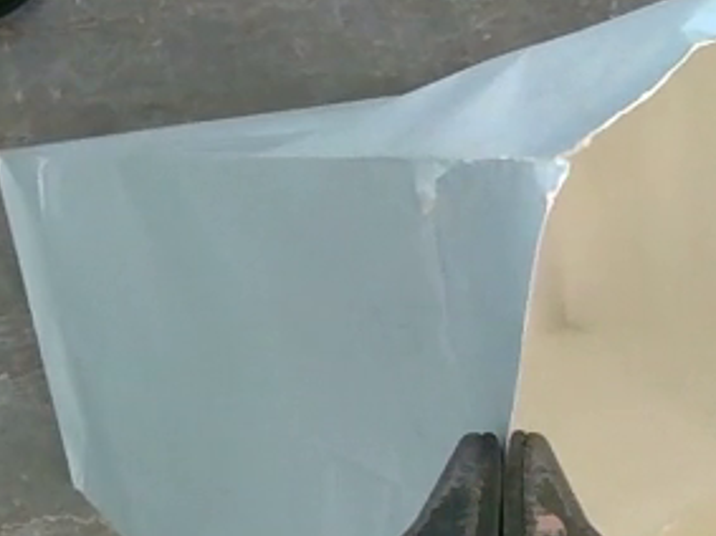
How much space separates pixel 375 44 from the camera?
0.47 m

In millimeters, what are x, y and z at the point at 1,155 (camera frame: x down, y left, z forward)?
(-35, 111, 368)

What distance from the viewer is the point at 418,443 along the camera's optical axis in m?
0.16

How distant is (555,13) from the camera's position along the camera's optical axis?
0.50 metres

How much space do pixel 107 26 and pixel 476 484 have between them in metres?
0.34

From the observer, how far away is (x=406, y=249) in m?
0.16

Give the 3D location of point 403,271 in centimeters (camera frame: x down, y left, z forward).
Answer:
(0.1, -0.7, 15.8)

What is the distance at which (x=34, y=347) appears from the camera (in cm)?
39.0

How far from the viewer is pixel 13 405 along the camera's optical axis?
38.4cm

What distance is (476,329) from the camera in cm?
14.4

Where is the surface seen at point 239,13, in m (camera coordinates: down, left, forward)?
(-0.100, 0.045, 0.449)

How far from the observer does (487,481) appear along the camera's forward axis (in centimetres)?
12.3

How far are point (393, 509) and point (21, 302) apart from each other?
254mm

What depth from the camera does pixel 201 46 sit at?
0.44m
